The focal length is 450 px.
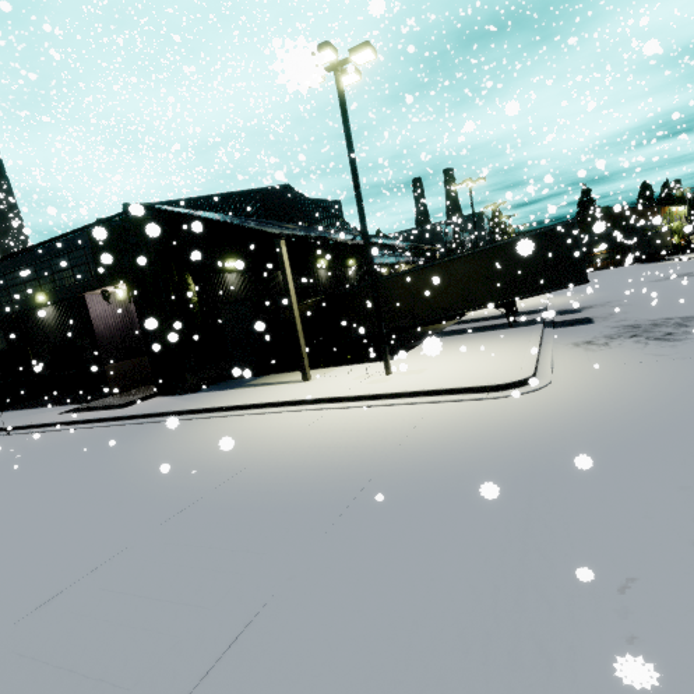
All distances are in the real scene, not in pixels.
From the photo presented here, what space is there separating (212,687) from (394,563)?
2.18 meters

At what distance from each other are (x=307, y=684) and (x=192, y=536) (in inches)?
141

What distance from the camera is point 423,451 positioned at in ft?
27.1

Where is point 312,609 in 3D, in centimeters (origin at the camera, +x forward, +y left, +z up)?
(442, 36, -270)

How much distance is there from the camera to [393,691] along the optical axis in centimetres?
332

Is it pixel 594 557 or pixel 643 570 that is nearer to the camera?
pixel 643 570

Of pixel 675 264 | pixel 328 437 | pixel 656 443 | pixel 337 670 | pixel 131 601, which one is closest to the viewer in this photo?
pixel 337 670

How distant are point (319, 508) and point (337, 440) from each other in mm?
3235

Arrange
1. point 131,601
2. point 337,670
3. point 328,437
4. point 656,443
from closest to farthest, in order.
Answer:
point 337,670
point 131,601
point 656,443
point 328,437

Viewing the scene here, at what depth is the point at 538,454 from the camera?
723 cm

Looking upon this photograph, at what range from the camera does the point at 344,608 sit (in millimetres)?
4342

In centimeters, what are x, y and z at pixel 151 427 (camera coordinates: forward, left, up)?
(1476, 655, -276)

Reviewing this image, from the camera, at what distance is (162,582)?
540 centimetres

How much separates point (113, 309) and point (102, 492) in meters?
15.2

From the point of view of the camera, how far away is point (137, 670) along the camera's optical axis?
3989 mm

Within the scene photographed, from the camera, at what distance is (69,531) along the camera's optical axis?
7.50 m

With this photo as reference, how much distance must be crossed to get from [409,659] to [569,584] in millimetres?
1723

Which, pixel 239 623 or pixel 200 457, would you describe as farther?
pixel 200 457

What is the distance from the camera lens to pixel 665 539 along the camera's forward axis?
4.57 meters

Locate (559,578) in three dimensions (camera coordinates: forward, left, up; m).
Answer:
(4.25, -2.07, -2.27)

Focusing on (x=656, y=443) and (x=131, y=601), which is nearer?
(x=131, y=601)

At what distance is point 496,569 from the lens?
15.0ft

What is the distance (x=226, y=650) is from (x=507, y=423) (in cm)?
659
